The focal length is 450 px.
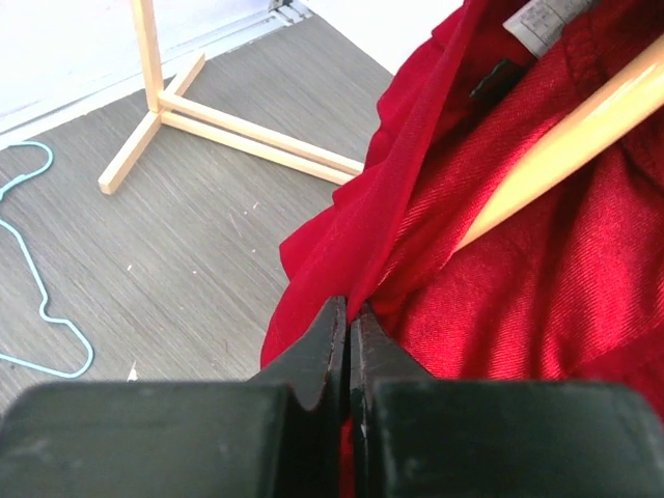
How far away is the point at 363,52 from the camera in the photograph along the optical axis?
2.596ft

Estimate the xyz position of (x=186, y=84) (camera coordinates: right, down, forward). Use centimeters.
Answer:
(-20.7, -23.5, 65.4)

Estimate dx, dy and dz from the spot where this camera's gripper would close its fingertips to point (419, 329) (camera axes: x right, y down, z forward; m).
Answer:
(0.026, 0.009, 0.010)

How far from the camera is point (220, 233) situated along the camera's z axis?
0.55m

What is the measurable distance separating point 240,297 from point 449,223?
416mm

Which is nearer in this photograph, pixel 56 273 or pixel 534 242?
pixel 534 242

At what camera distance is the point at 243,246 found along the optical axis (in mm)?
553

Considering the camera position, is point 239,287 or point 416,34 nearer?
point 239,287

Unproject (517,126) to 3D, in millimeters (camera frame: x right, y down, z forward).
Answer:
(53, -35, 125)

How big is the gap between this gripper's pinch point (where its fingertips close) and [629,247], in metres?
0.10

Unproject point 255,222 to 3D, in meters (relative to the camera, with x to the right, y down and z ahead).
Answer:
(-0.095, -0.033, 0.573)

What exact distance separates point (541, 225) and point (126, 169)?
0.53 m

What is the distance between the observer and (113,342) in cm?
46.8

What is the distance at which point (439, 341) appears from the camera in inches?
6.33

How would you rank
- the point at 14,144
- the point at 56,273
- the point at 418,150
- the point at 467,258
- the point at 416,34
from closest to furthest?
the point at 418,150 → the point at 467,258 → the point at 56,273 → the point at 14,144 → the point at 416,34

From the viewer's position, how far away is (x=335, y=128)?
683 mm

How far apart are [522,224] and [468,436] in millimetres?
147

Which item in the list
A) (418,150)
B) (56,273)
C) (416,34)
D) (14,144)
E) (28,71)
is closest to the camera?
(418,150)

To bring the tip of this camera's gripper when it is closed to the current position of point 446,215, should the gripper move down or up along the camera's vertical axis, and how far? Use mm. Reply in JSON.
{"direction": "up", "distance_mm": 30}

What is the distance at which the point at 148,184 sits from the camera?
0.57 meters

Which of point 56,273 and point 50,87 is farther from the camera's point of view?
point 50,87

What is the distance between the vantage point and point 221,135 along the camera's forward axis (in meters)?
0.61

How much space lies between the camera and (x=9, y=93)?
61.2 centimetres

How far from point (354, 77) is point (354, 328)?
708 millimetres

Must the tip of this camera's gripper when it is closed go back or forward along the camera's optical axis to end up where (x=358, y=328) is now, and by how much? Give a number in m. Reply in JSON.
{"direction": "back", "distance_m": 0.036}

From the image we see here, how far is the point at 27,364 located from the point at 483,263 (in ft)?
1.50

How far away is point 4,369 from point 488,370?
1.522 ft
